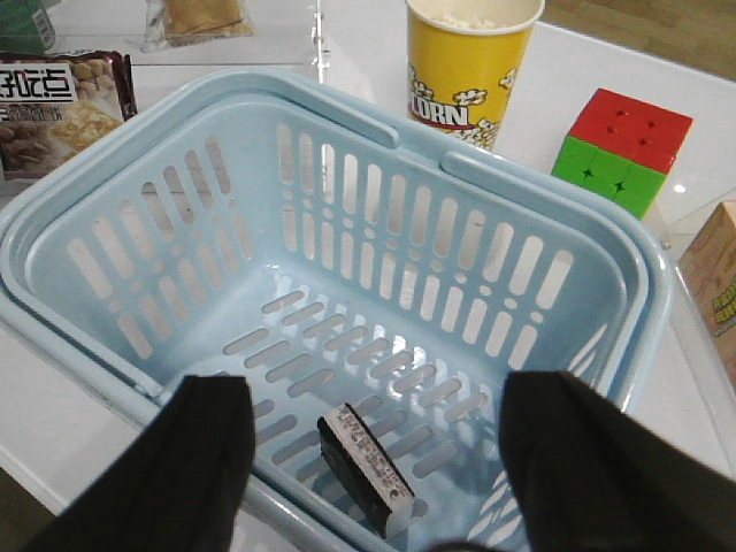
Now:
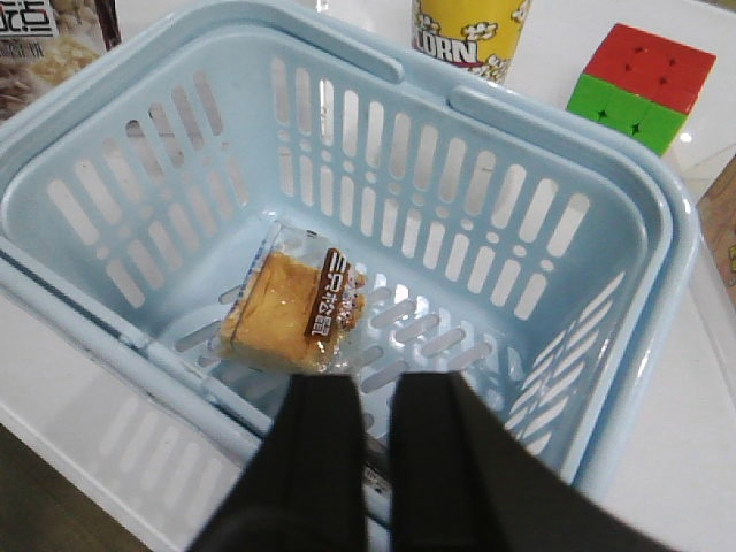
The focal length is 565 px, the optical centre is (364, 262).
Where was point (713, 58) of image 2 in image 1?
[690, 120]
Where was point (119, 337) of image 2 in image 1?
[134, 386]
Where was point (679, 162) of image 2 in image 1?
[663, 217]
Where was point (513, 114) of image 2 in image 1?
[500, 177]
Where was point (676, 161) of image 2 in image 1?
[660, 216]
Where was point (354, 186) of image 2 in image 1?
[354, 241]
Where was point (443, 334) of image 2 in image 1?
[440, 384]
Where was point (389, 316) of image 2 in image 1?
[387, 367]
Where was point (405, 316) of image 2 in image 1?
[403, 367]
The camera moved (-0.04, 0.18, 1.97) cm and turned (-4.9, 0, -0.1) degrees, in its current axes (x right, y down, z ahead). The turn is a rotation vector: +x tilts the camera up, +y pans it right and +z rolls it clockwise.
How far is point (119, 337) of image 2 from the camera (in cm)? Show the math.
Same point in image 1: (134, 386)
Lens distortion: small
Corrected for the turn = (134, 386) rotated by (4.9, 0, 0.1) degrees = (137, 336)
Shift in x = 137 - 119 = 18 px
Pixels from centre = 137 - 364 = -227 px
Depth = (focal length * move right - pixels from centre * move ahead) / shift = (565 * (-0.04) - (-227) * 1.97) / 18 = (-22.6 - (-447.19)) / 18 = 424.59 / 18 = 23.6 cm
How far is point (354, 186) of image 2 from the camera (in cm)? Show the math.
Same point in image 1: (354, 241)
Lens distortion: small
Corrected for the turn = (354, 241) rotated by (4.9, 0, 0.1) degrees = (354, 192)
Shift in y = 192 - 186 = 6 px, too small to triangulate
Estimated depth ~ 41.3 cm
